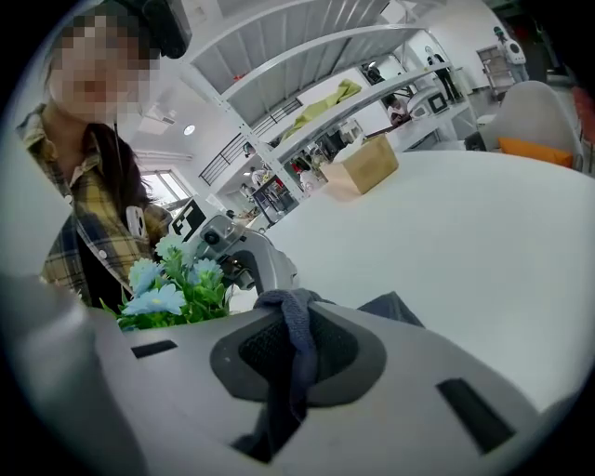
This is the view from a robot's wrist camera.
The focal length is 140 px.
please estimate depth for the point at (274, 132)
5957 mm
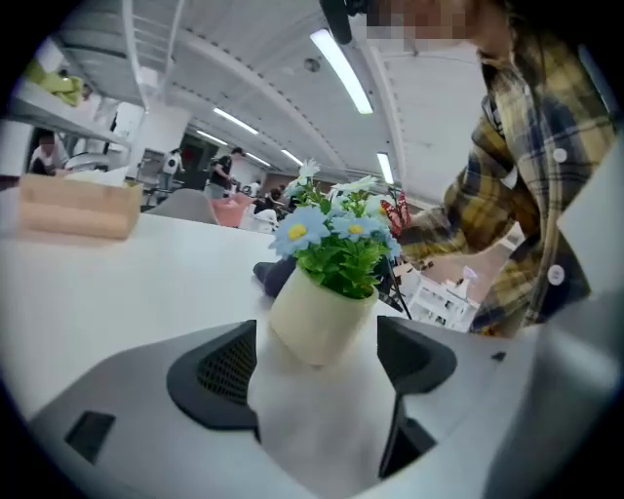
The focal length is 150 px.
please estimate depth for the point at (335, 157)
3875 mm
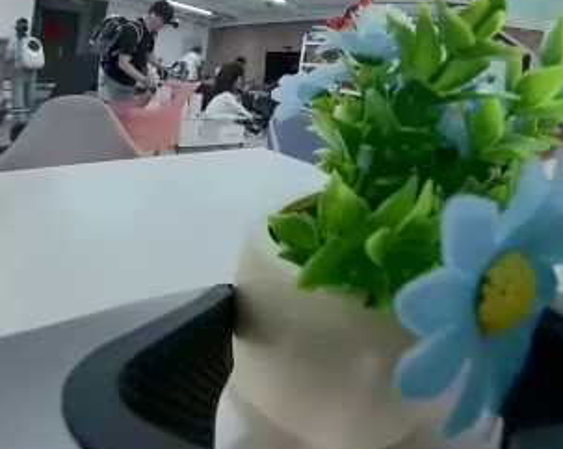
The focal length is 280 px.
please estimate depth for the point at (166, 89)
2322 mm
